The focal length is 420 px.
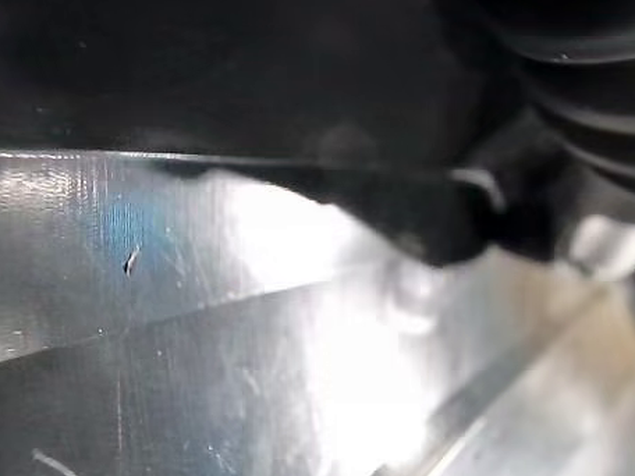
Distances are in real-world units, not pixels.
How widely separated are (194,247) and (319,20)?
0.152 ft

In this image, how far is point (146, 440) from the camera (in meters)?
0.068

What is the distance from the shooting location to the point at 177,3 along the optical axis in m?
0.069

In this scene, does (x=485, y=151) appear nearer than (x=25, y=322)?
No

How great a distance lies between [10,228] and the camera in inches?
2.71

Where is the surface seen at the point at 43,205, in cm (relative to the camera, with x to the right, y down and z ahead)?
(-4.4, -0.5, 7.2)

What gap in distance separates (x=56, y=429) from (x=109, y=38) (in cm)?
6.0

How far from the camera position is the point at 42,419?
0.205ft

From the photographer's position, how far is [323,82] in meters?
0.088

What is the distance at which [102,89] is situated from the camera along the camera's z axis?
77 millimetres

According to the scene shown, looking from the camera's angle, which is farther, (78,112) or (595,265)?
(595,265)

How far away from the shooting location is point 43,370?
0.065 metres

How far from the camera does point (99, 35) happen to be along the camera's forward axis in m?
0.070

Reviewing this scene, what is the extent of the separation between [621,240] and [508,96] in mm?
39

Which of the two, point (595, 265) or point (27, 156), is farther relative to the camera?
point (595, 265)

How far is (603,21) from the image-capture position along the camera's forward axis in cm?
5.1

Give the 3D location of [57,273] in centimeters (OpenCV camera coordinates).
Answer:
(-4.1, 0.6, 7.0)

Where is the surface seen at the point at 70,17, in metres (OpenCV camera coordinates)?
(-0.036, -0.032, 0.067)

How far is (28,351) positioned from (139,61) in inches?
1.93

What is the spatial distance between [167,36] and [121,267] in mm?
39
